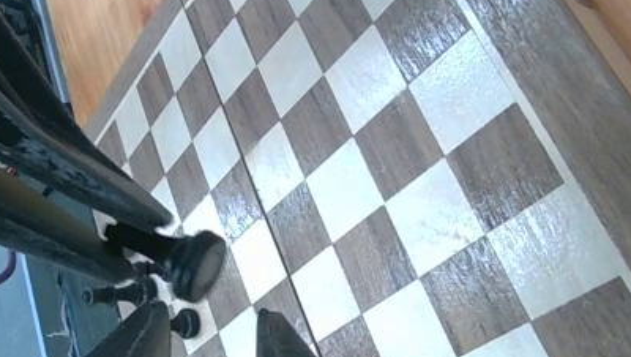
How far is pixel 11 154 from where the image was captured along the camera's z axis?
0.13 metres

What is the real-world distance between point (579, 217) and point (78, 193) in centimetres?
14.2

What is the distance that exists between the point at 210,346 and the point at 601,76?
8.28 inches

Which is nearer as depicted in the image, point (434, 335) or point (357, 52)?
point (434, 335)

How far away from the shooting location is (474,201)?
229 mm

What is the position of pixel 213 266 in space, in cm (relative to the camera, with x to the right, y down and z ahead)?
(-2.3, 2.0, 15.2)

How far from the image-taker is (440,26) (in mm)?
243

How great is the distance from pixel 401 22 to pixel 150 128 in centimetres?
17.1

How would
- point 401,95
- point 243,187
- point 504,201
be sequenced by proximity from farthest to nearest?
1. point 243,187
2. point 401,95
3. point 504,201

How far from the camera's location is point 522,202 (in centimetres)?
21.7

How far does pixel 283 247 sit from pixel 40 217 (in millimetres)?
164

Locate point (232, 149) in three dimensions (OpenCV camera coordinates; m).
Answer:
(-0.040, -0.013, 0.320)

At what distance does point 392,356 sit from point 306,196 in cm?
7.4

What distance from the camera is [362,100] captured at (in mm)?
265

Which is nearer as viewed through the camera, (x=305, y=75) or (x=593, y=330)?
(x=593, y=330)

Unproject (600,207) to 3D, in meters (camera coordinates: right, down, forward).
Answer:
(0.080, 0.009, 0.201)

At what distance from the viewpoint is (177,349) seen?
0.34 m

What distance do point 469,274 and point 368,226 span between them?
46 mm

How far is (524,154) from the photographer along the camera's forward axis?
218 millimetres

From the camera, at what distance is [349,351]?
262 mm

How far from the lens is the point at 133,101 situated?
386 millimetres

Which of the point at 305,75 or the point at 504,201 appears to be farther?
the point at 305,75

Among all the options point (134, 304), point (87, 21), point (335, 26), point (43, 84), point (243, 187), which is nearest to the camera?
point (43, 84)
